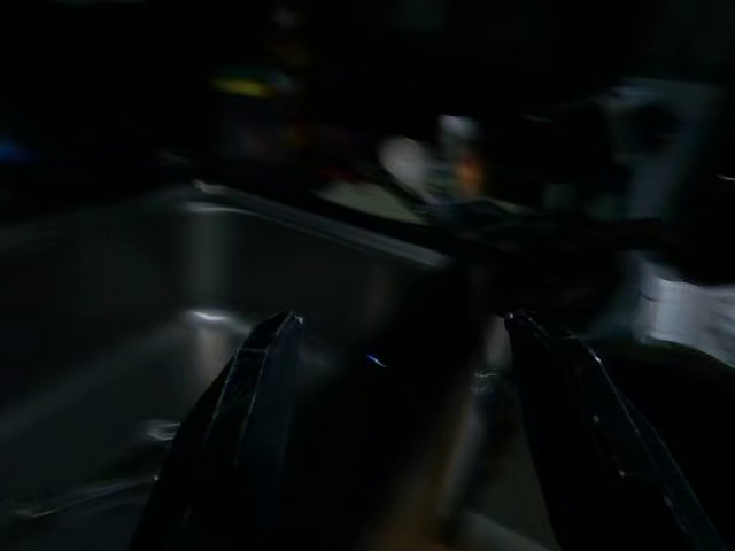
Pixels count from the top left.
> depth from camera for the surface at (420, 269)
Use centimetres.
56.0 cm.
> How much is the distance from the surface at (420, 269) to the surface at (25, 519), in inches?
17.9 in.
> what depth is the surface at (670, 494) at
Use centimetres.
6.2 cm.
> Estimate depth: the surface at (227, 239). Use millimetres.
643 mm.
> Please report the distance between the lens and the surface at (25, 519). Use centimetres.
41.8 cm.
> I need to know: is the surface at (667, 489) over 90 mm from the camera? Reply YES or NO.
NO.
